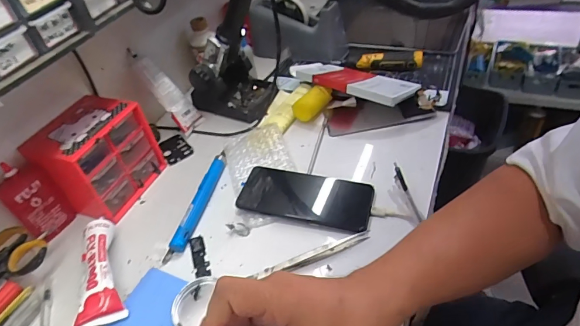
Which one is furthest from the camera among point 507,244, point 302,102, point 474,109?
point 474,109

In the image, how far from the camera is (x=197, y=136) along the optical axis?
0.644 meters

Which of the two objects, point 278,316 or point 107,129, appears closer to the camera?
point 278,316

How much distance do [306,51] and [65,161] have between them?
52.2 cm

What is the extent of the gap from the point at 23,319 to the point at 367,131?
505mm

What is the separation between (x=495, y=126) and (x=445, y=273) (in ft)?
4.070

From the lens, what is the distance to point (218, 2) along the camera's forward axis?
2.719 feet

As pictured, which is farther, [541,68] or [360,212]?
[541,68]

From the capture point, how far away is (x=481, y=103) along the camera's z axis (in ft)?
4.410

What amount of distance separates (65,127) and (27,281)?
7.58 inches

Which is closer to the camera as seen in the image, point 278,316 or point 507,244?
point 278,316

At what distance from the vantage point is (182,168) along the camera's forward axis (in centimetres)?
59.7

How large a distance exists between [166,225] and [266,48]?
1.489 ft

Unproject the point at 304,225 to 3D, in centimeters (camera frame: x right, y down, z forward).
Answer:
(1.8, 7.7, 47.9)

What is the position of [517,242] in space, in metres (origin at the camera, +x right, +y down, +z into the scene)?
(0.212, 0.074, 0.368)

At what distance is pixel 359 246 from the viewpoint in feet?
1.488

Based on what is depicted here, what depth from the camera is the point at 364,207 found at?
0.489 metres

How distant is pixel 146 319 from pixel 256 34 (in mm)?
593

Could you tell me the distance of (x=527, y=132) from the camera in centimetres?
146.1

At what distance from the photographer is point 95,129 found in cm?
49.1

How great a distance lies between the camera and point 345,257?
0.446 metres

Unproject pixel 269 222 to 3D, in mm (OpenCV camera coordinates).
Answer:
(-26, 75, 489)

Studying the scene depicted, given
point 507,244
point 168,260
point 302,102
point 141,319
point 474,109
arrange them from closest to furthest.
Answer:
point 507,244 < point 141,319 < point 168,260 < point 302,102 < point 474,109
